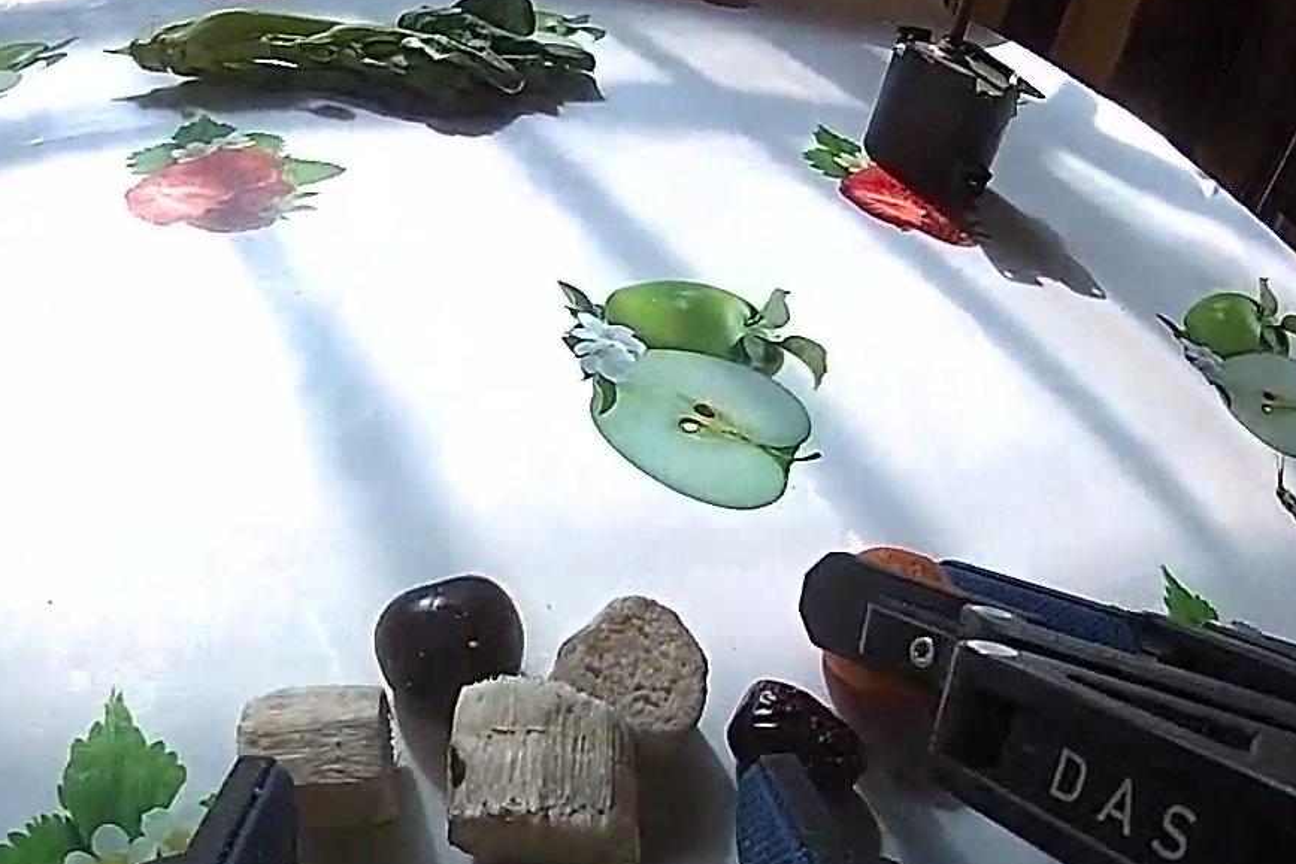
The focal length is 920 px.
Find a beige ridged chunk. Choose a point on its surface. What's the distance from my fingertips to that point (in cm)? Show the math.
Where the fingertips would meet: pixel (516, 770), depth ≈ 13.1 cm
Beige ridged chunk: pixel (541, 775), depth ≈ 13.4 cm
Forward = object depth − fingertip depth = 13.4 − 13.1 = 0.3 cm
Right of the fingertips ≈ 0.4 cm
Down from the fingertips ≈ 0.2 cm
Total distance = √(forward² + right² + down²) = √(0.3² + 0.4² + 0.2²) = 0.5 cm
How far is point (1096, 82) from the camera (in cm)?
100.6
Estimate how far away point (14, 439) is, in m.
0.20
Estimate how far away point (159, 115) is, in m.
0.32
